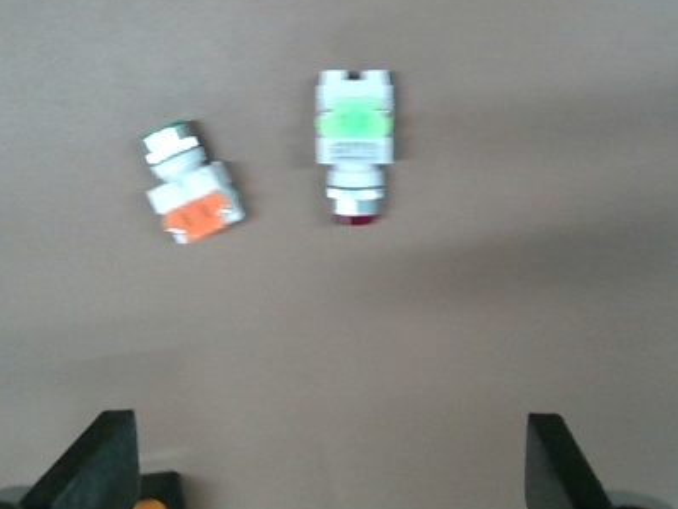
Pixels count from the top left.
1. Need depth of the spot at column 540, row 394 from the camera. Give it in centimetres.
40.6 centimetres
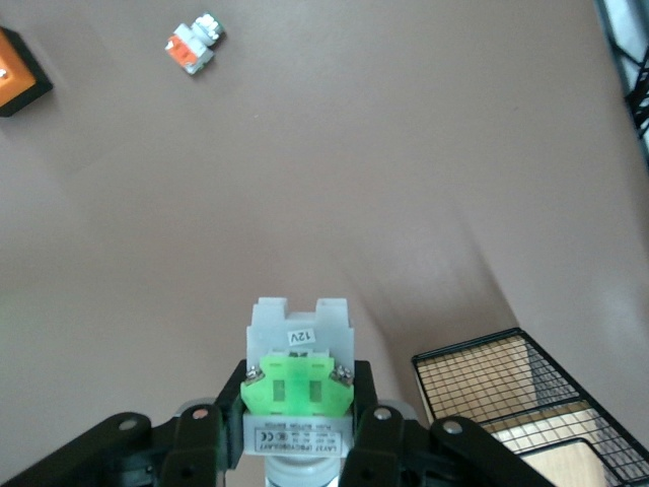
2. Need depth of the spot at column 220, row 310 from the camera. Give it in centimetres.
54.2 centimetres
